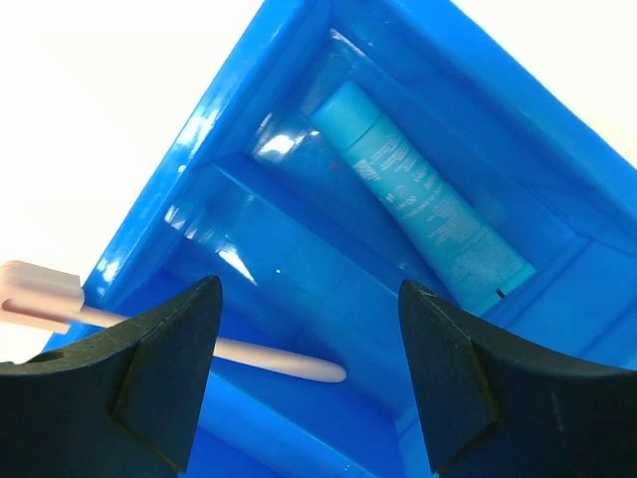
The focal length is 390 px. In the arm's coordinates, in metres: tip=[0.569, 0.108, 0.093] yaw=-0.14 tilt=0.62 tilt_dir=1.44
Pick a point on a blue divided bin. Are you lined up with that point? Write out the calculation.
Blue divided bin: pixel (553, 199)
Where the gripper would land, going straight down: (312, 237)
Offset right in the picture ≈ 0.118 m
Offset up in the picture ≈ 0.027 m
Picture right, in the arm's axes = (cos(yaw), sin(yaw)) = (cos(-0.14), sin(-0.14)) = (0.990, -0.140)
Picture up, in the arm's axes = (-sin(yaw), cos(yaw)) = (0.140, 0.990)
Move = offset right × picture right + offset up × picture up = 0.118 × (0.990, -0.140) + 0.027 × (0.140, 0.990) = (0.121, 0.010) m
New position = tip + move = (0.569, 0.108) + (0.121, 0.010) = (0.690, 0.118) m
Length of the move = √(0.121² + 0.010²) = 0.121 m
Lined up (within 0.02 m)? 0.121 ≥ 0.02, so no
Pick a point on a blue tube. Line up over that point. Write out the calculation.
Blue tube: pixel (472, 259)
Where the gripper would land, going straight down: (312, 237)
Offset right in the picture ≈ 0.087 m
Offset up in the picture ≈ -0.007 m
Picture right, in the arm's axes = (cos(yaw), sin(yaw)) = (cos(-0.14), sin(-0.14)) = (0.990, -0.140)
Picture up, in the arm's axes = (-sin(yaw), cos(yaw)) = (0.140, 0.990)
Move = offset right × picture right + offset up × picture up = 0.087 × (0.990, -0.140) + (-0.007) × (0.140, 0.990) = (0.085, -0.019) m
New position = tip + move = (0.569, 0.108) + (0.085, -0.019) = (0.654, 0.089) m
Length of the move = √(0.085² + (-0.019)²) = 0.087 m
Lined up before moving (within 0.02 m)? 0.087 ≥ 0.02, so no
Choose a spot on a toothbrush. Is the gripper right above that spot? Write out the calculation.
Toothbrush: pixel (41, 298)
Where the gripper would land, going straight down: (312, 237)
Offset right in the picture ≈ -0.088 m
Offset up in the picture ≈ 0.003 m
Picture right, in the arm's axes = (cos(yaw), sin(yaw)) = (cos(-0.14), sin(-0.14)) = (0.990, -0.140)
Picture up, in the arm's axes = (-sin(yaw), cos(yaw)) = (0.140, 0.990)
Move = offset right × picture right + offset up × picture up = -0.088 × (0.990, -0.140) + 0.003 × (0.140, 0.990) = (-0.087, 0.015) m
New position = tip + move = (0.569, 0.108) + (-0.087, 0.015) = (0.482, 0.123) m
Length of the move = √((-0.087)² + 0.015²) = 0.088 m
Lined up (within 0.02 m)? 0.088 ≥ 0.02, so no
